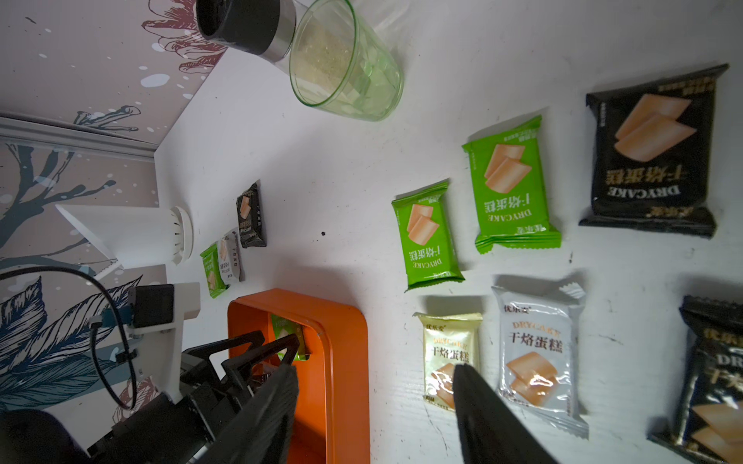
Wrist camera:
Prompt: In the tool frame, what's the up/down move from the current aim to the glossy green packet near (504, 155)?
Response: 5.0 centimeters up.

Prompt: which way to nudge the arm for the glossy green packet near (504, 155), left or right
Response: Right.

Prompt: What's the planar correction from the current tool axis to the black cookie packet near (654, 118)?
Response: 14.8 centimeters right / 7.6 centimeters up.

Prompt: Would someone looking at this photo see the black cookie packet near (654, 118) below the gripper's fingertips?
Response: No.

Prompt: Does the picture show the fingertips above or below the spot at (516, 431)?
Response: Above.

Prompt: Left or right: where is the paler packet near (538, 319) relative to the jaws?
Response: Right.

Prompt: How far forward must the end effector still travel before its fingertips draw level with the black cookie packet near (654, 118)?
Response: Approx. 8.6 centimeters.

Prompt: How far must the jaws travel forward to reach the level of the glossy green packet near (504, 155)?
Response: Approx. 12.2 centimeters.

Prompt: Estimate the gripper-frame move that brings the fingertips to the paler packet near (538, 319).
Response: 10.9 centimeters right / 3.9 centimeters down / 6.7 centimeters forward.

